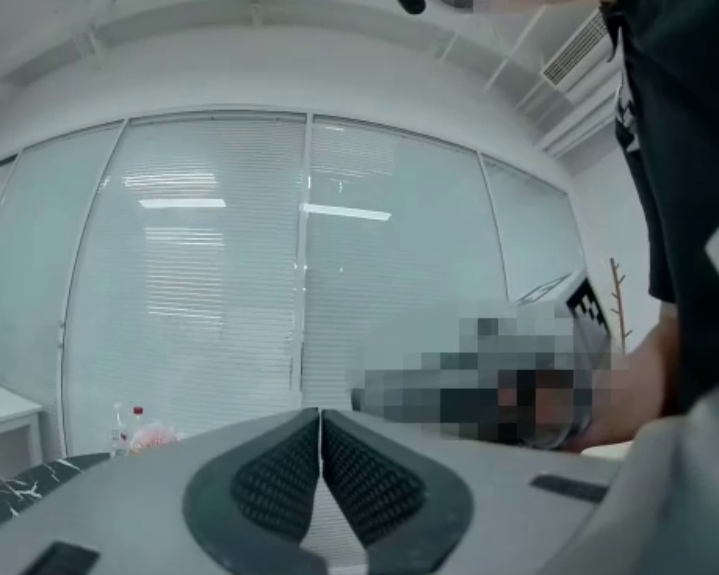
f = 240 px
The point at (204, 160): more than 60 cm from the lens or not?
yep
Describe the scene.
A two-jawed gripper with dark textured pads reaches into a bright white room with large glass panels and blinds. A person in a dark short-sleeved top stands on the right, with a pixelated area over the hand and whatever is near it. On the left are a dark marbled surface, bottles and something pink, with a white table at the edge.
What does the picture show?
A gripper's view of a white room with glass panels and blinds, with a person in dark clothing on the right.
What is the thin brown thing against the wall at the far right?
A coat stand with pegs
